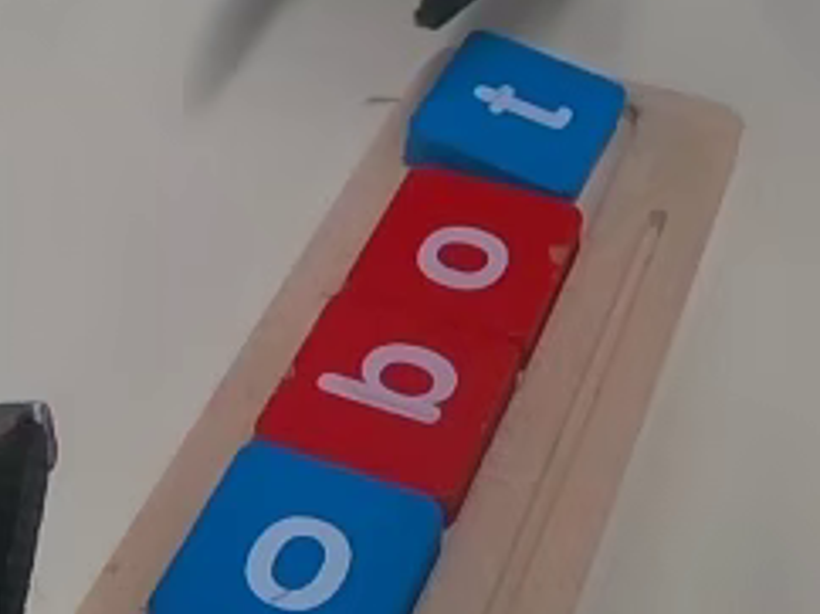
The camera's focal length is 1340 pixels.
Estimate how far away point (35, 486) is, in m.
0.103
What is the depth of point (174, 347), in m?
0.211
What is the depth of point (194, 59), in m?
0.255
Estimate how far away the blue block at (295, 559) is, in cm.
18.0
